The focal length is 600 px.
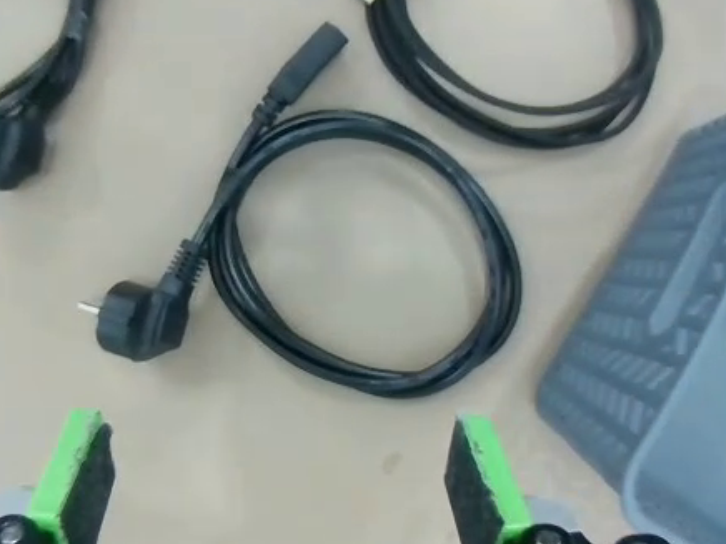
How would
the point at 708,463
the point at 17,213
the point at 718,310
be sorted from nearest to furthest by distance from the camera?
the point at 718,310
the point at 17,213
the point at 708,463

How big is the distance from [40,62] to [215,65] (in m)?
0.10

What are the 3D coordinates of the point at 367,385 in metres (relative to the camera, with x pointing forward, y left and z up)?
(0.303, -0.002, -0.057)

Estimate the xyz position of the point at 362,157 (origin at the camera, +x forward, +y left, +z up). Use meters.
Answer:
(0.308, 0.000, 0.059)

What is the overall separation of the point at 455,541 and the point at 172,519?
16.1 cm

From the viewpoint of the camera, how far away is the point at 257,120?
28.9 centimetres

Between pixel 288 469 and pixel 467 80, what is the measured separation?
0.23m

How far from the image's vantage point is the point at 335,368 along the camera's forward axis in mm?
302

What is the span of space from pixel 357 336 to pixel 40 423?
0.18 meters

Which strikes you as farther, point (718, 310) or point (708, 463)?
point (708, 463)

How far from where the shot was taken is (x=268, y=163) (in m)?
0.30

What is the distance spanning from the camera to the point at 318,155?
0.31 m

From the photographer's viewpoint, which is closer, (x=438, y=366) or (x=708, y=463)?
(x=438, y=366)

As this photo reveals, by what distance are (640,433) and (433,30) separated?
226mm

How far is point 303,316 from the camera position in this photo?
1.014 feet

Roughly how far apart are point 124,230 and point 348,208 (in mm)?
118

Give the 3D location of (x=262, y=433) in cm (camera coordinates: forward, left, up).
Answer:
(31.0, 5.3, -8.6)

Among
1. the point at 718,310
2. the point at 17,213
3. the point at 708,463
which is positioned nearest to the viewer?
the point at 718,310

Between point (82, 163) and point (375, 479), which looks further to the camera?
point (375, 479)

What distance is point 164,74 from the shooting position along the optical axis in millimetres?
297

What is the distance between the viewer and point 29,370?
298 millimetres

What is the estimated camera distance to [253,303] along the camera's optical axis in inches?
11.75

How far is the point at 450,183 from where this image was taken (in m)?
0.31
